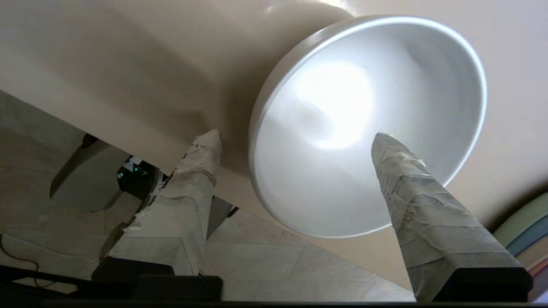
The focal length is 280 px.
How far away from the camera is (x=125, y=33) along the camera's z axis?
0.447 ft

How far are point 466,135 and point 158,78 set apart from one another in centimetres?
17.1

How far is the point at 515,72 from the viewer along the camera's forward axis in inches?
7.59

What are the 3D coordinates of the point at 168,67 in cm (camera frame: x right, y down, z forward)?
(-5.6, -4.9, 14.8)

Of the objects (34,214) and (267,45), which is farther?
(34,214)

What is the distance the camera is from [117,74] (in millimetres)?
145

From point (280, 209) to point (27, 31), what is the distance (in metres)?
0.147

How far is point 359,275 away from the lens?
1983 mm

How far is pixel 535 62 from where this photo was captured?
0.626 feet

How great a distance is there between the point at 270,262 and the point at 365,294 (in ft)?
3.072

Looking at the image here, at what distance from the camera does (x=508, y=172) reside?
250mm

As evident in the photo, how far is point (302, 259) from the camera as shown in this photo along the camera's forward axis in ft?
5.627

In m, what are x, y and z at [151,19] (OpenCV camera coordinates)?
(-0.059, -0.068, 0.135)

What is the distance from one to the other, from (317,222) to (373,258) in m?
0.155

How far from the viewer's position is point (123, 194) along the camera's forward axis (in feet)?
3.983

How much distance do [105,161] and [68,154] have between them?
1.125ft

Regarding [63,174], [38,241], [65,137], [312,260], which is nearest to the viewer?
[63,174]

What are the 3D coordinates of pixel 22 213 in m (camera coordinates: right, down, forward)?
(-1.058, 0.229, 1.172)

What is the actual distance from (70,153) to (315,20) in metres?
1.231

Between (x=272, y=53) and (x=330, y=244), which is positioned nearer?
(x=272, y=53)

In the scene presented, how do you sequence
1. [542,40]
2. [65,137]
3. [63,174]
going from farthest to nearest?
[65,137] > [63,174] > [542,40]

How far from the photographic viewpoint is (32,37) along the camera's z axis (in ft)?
0.426

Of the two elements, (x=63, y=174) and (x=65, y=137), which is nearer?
(x=63, y=174)
